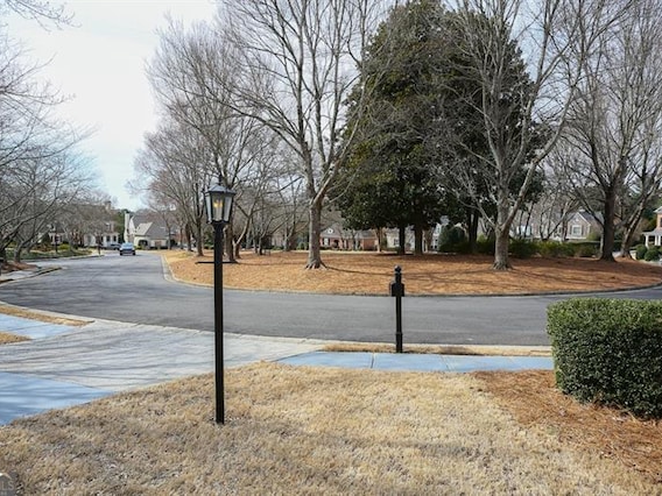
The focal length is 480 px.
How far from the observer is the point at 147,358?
21.8 feet

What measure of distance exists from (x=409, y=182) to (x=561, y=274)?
28.1 feet

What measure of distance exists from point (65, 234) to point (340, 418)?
7104 centimetres

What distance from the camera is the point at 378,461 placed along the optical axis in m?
3.41

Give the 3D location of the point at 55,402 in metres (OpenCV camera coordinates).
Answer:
(-2.68, 1.50, 4.54)

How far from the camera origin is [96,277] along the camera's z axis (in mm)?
21153

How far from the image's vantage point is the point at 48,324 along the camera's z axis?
30.7ft

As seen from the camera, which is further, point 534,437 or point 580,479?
point 534,437

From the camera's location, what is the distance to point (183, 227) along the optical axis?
182 ft

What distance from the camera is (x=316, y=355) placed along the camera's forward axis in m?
6.87

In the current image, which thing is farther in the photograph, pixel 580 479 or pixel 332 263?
pixel 332 263

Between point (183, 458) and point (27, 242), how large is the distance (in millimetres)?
32574

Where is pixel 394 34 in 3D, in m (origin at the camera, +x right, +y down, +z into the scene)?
(2.36, -7.99, 17.85)

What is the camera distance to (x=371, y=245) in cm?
7587

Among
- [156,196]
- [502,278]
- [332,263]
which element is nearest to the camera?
[502,278]

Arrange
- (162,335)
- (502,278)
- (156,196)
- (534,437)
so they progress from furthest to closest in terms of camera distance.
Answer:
(156,196)
(502,278)
(162,335)
(534,437)

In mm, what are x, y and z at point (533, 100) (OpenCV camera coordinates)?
(7509, -5484, 17939)

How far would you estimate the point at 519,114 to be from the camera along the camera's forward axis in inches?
875

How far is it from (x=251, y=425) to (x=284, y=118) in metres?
16.0

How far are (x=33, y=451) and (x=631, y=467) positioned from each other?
4.26m

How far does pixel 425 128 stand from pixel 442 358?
55.8ft

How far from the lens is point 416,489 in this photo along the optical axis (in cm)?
303

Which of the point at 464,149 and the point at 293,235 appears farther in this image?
the point at 293,235
